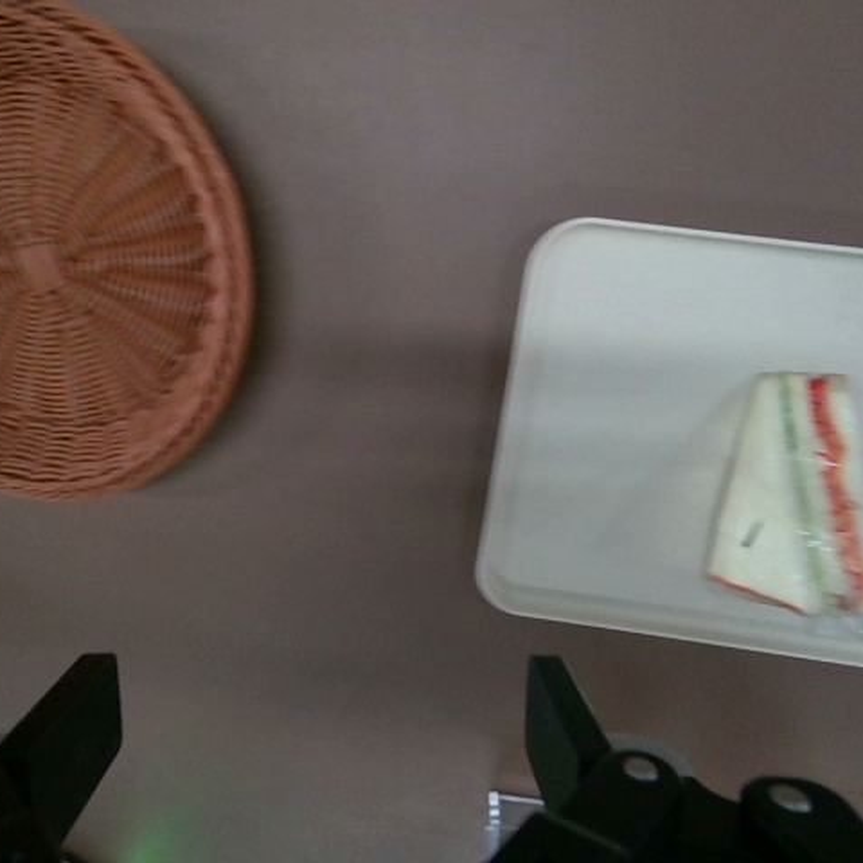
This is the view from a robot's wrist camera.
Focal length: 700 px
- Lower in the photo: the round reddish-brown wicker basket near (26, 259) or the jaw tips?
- The jaw tips.
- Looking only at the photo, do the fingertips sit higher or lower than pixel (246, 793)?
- Higher.
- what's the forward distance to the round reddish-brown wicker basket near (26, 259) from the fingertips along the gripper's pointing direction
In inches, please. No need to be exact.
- Roughly 12 inches.
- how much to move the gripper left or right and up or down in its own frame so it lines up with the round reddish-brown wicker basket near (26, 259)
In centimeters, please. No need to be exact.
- 21 centimeters to the left / 12 centimeters up.
